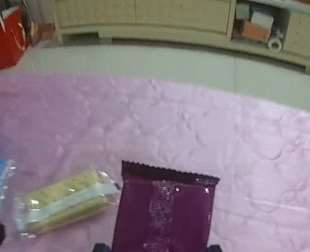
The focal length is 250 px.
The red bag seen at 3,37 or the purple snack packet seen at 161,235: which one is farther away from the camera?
The red bag
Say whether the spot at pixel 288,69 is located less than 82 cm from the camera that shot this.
No
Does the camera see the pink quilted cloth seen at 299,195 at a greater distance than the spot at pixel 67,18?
No
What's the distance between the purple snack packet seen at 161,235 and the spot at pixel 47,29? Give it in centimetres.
Approx. 213.7 cm
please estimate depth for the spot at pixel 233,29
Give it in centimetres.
Approx. 137.7 cm
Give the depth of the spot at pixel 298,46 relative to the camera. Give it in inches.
Approx. 49.8 in
